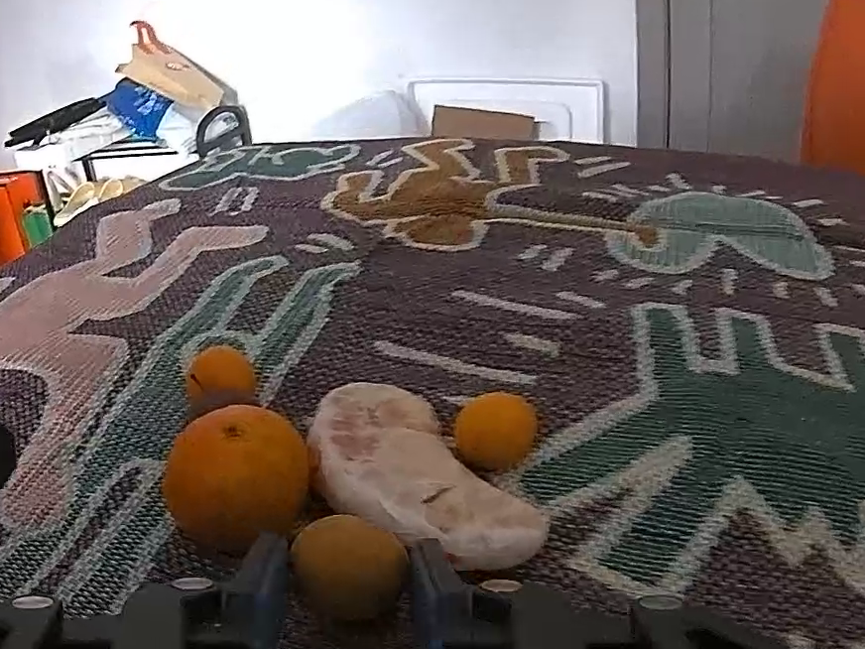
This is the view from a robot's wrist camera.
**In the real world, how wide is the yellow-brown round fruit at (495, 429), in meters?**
0.025 m.

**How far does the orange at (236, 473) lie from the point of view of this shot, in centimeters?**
19.3 cm.

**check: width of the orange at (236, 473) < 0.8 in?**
No.

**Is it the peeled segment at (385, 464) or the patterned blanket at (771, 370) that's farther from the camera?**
The patterned blanket.

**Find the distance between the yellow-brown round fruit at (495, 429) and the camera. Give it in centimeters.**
21.7 cm.

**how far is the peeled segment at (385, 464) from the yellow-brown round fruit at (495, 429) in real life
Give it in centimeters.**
3.6 cm.

